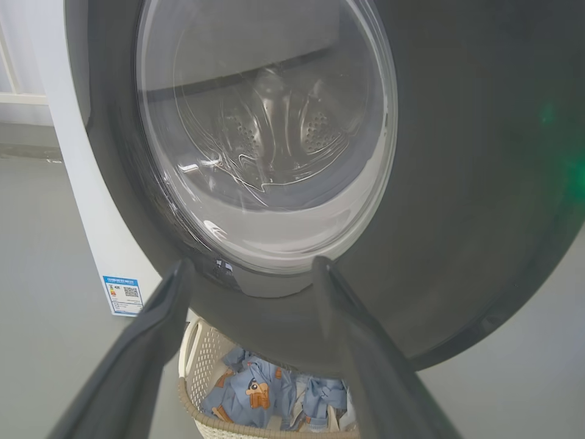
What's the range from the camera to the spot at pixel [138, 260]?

51.0 centimetres.

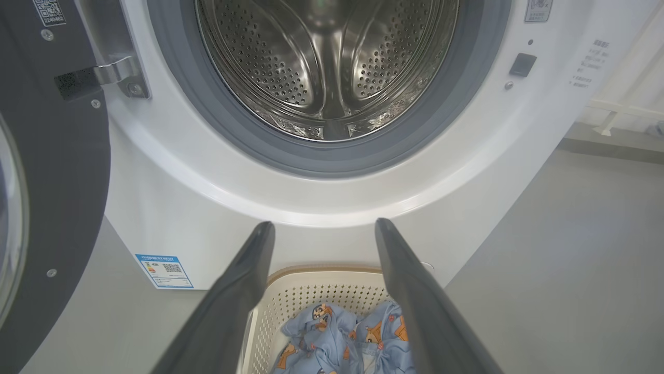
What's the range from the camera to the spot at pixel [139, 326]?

43.4 centimetres.

